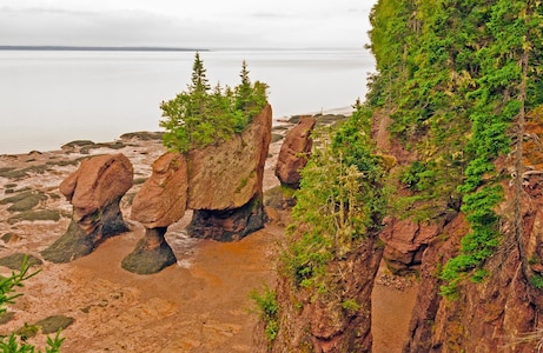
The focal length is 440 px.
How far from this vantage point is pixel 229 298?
27003mm

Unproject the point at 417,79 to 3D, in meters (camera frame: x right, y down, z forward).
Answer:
(7.77, -5.16, 24.30)

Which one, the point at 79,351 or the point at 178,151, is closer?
the point at 79,351

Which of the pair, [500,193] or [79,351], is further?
[79,351]

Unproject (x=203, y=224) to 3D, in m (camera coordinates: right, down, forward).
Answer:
(-5.56, 3.88, 35.42)

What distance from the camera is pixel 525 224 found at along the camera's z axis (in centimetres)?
1339

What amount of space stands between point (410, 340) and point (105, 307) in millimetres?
17402

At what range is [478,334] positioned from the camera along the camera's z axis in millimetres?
13343

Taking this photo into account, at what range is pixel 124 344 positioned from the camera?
74.1 feet

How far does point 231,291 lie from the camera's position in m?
27.8

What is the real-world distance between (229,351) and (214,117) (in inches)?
689

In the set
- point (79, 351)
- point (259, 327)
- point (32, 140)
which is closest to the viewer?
point (259, 327)

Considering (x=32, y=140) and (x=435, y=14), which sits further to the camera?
(x=32, y=140)

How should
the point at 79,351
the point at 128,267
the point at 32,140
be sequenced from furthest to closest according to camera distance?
the point at 32,140
the point at 128,267
the point at 79,351

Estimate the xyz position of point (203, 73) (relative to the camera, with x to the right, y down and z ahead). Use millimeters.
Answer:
(-5237, -7810, 33918)

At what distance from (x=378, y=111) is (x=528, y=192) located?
27.8m

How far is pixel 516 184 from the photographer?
12826 mm

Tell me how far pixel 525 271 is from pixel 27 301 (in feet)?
86.5

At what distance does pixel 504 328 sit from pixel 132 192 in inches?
1600

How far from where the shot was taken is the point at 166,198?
30739 mm

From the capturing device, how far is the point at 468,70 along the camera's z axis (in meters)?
25.4

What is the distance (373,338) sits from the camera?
75.0ft

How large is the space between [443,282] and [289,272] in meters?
6.07
